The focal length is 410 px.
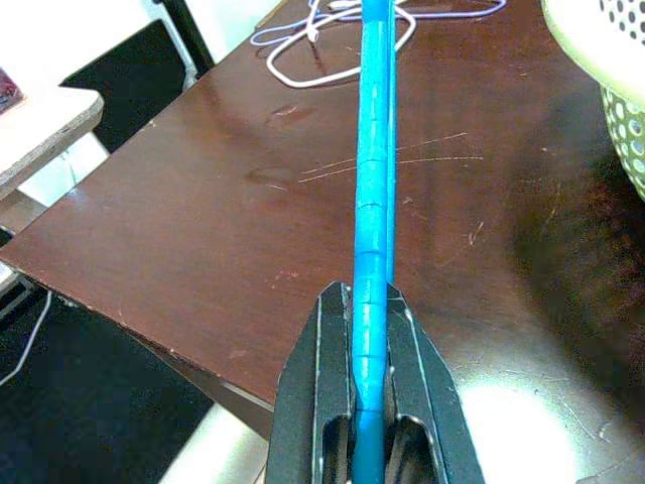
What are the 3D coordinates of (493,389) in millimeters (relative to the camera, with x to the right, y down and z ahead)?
(68, 59, 166)

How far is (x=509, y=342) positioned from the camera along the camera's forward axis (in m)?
0.176

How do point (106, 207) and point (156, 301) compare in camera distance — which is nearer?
point (156, 301)

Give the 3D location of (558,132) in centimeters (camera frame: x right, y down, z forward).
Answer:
(14.0, -6.5, 24.7)

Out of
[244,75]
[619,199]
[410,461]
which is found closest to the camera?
[410,461]

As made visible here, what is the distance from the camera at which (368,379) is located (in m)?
0.078

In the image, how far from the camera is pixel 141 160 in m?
0.370

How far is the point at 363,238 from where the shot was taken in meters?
0.097

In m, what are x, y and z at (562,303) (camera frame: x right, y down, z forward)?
(0.104, 0.027, 0.180)

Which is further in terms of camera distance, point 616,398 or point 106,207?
point 106,207

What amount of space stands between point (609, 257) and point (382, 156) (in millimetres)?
143

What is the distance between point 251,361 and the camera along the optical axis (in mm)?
206

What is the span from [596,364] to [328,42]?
372mm

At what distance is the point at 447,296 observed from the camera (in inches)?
7.77

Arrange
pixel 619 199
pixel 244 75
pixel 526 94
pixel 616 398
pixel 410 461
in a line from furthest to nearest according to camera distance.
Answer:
pixel 244 75, pixel 526 94, pixel 619 199, pixel 616 398, pixel 410 461

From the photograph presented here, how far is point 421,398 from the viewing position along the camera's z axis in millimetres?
71

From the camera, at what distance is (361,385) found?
7.8 centimetres

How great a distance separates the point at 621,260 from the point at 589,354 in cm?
5.1

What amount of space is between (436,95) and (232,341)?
226 mm

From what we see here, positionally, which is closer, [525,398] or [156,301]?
[525,398]

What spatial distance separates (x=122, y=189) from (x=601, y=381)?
0.348 m

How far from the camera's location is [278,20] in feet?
1.610

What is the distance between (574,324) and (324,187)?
16.3 centimetres
